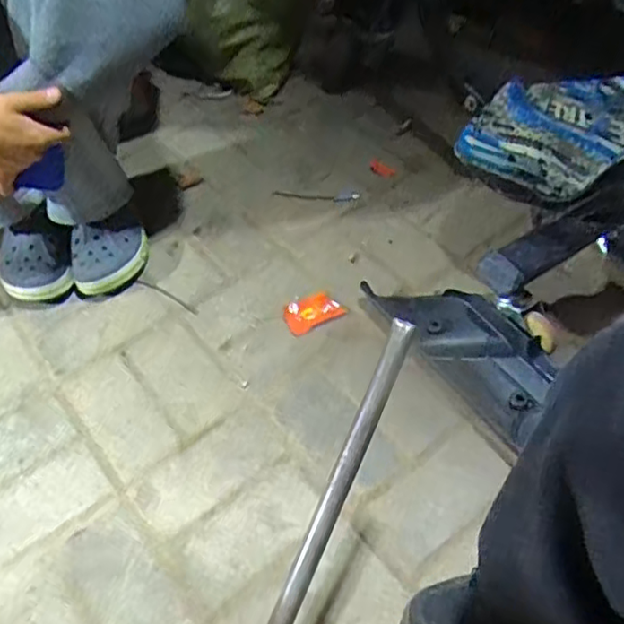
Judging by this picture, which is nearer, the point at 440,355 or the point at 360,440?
the point at 360,440

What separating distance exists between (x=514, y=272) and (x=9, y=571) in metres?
0.693

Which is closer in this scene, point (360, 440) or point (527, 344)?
point (360, 440)

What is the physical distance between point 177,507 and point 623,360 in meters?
0.600

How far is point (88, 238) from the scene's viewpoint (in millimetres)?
983

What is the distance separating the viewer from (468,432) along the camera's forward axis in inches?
32.28

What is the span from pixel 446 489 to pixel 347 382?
19.0 cm

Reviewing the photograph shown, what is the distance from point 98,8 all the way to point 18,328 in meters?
0.479

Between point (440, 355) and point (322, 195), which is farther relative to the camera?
point (322, 195)

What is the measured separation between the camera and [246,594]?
708 millimetres

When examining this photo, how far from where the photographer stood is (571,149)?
34.10 inches

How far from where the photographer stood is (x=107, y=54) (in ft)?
2.482

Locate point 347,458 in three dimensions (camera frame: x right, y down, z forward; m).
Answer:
(0.029, 0.119, 0.524)

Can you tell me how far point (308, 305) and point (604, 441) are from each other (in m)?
0.656

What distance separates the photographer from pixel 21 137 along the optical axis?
758mm

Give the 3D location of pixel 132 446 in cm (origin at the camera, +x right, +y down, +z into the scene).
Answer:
(-23.2, 17.4, 83.5)

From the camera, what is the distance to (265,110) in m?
1.228

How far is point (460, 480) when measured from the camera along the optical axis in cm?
78.9

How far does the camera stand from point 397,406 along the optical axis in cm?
83.1

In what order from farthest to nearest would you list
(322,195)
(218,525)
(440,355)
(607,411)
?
(322,195) > (440,355) > (218,525) > (607,411)

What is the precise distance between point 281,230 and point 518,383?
1.428 ft

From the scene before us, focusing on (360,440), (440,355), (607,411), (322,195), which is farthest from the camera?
(322,195)

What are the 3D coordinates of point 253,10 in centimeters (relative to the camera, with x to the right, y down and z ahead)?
(-10.5, -53.8, 115.4)
